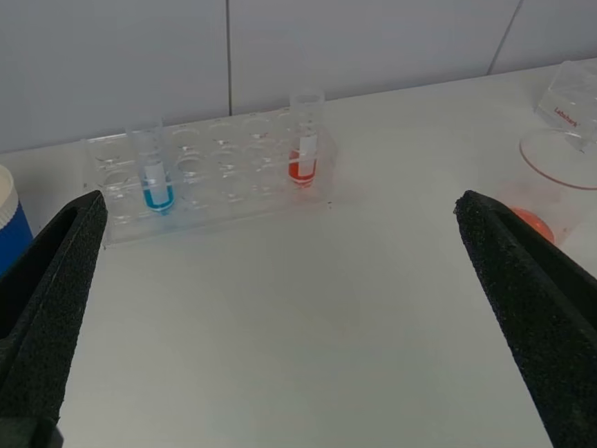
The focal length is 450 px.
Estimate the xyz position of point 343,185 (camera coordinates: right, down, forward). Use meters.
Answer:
(0.050, -0.044, 0.518)

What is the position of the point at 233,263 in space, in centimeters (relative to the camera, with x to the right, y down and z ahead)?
(-6.5, 3.8, 43.2)

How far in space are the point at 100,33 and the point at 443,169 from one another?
0.414 meters

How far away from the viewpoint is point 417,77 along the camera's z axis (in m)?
0.648

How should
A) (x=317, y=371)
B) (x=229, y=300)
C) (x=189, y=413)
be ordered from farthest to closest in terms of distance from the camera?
(x=229, y=300) > (x=317, y=371) > (x=189, y=413)

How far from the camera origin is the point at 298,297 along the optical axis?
1.352ft

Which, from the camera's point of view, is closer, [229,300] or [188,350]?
[188,350]

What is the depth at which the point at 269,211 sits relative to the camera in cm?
47.5

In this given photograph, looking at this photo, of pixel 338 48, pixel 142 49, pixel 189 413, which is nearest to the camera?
pixel 189 413

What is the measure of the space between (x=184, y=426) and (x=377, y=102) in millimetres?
484

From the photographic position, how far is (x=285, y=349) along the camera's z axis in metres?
0.377

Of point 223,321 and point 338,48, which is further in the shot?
point 338,48

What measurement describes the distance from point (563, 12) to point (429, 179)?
13.89 inches

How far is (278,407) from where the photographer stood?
0.344 metres

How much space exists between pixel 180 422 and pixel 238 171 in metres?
0.242

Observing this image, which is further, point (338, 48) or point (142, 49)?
point (338, 48)

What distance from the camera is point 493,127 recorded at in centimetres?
60.9

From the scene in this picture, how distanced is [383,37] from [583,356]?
0.566m

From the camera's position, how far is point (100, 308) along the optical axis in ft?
1.267

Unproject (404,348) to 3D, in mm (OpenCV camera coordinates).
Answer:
(87, 104, 388)

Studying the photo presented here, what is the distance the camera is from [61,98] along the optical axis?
0.478 metres

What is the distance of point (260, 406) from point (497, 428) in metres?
0.177

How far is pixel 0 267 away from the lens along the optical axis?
0.365 metres
